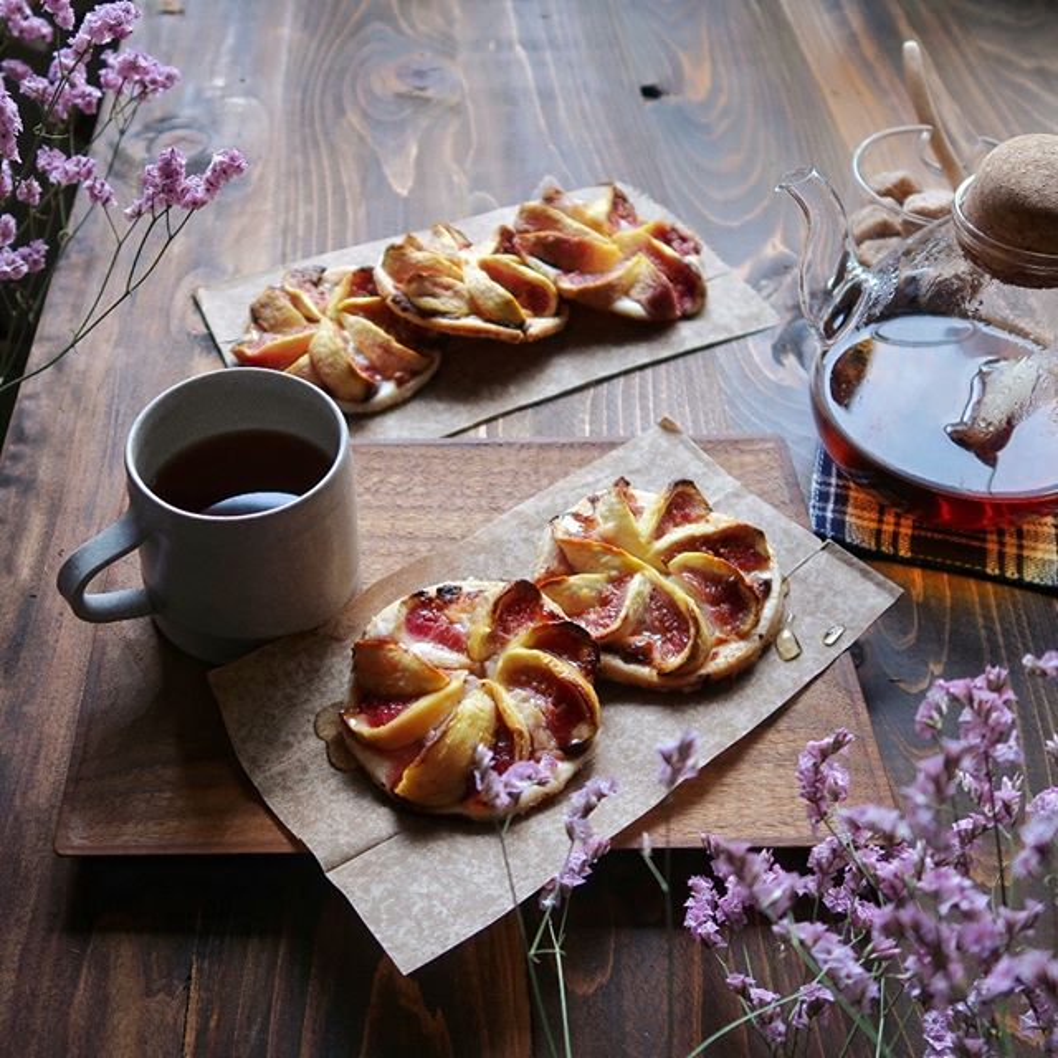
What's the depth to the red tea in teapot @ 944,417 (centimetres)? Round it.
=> 80 centimeters
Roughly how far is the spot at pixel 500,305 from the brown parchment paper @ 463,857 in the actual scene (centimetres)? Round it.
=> 29 centimeters
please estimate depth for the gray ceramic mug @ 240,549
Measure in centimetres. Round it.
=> 70 centimeters
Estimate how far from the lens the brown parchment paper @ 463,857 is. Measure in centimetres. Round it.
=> 68 centimeters
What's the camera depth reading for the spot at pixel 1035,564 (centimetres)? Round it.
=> 80 centimeters
